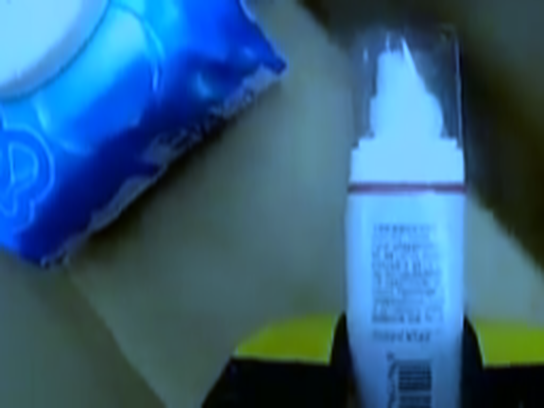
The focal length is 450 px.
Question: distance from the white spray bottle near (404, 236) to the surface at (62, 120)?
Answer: 81 millimeters

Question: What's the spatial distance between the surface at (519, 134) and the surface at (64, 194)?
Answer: 120 millimeters

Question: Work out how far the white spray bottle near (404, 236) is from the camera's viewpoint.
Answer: 97 millimeters

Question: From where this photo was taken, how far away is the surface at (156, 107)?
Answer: 97 millimeters

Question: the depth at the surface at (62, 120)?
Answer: 92 millimeters

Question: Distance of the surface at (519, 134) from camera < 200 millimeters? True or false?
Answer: true

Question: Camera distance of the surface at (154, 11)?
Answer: 85 millimeters

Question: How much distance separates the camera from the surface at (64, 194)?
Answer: 103 millimeters

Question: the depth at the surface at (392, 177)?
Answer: 98 millimeters

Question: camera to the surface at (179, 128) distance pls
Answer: 109 millimeters

